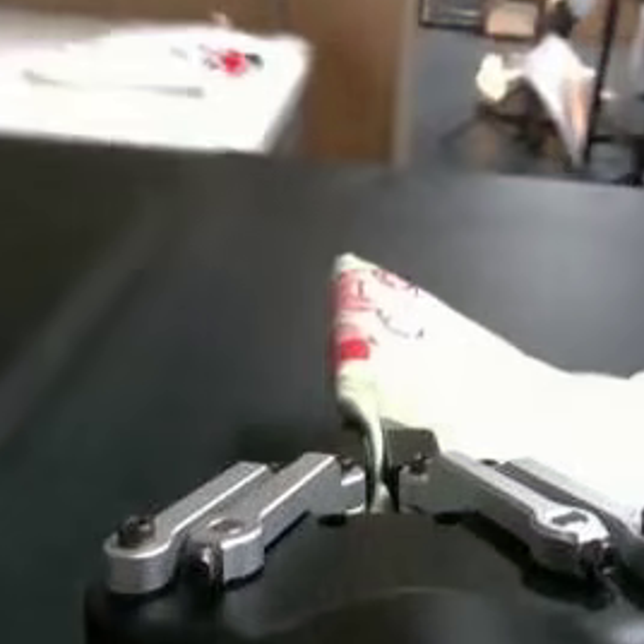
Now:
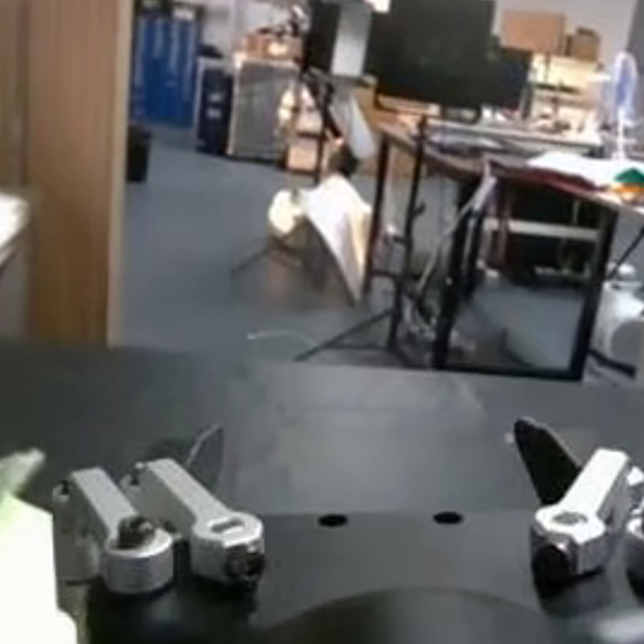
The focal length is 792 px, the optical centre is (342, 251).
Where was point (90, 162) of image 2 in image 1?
[365, 3]
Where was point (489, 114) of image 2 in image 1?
out of view
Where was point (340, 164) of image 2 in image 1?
[556, 24]
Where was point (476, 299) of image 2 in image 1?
out of view
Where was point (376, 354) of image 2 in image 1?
hidden
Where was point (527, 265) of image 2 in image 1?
out of view
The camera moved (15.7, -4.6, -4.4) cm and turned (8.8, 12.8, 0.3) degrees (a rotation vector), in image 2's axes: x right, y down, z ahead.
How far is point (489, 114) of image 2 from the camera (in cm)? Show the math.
Same point in image 1: out of view, so can't triangulate
Estimated depth ≈ 410.4 cm
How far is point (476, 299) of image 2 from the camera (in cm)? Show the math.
Same point in image 1: out of view, so can't triangulate
Estimated depth ≈ 364.0 cm
